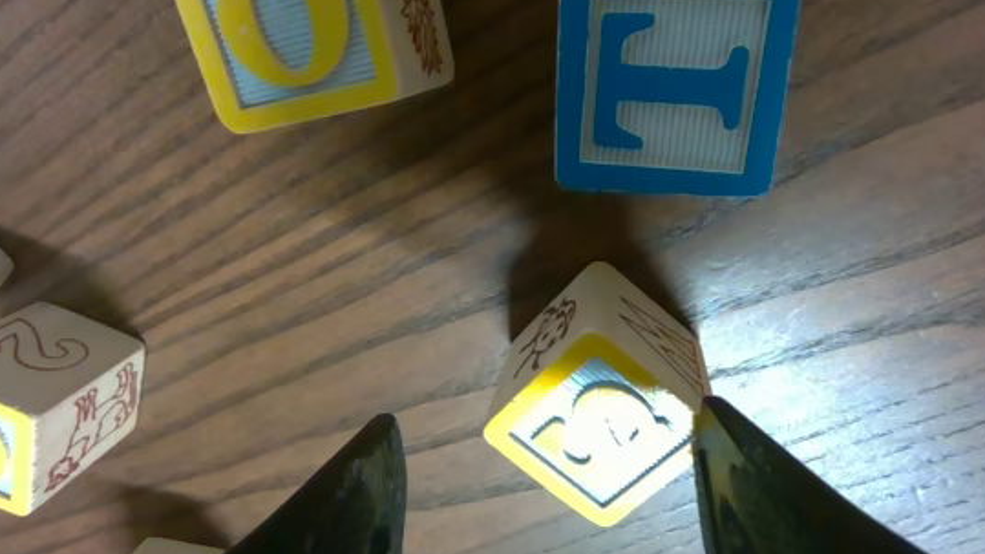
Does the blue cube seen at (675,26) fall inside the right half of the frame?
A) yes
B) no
A)

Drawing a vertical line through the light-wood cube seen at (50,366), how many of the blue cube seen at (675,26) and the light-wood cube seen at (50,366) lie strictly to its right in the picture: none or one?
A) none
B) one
B)

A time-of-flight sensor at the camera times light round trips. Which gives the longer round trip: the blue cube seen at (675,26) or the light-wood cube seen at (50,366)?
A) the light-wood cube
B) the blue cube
A)

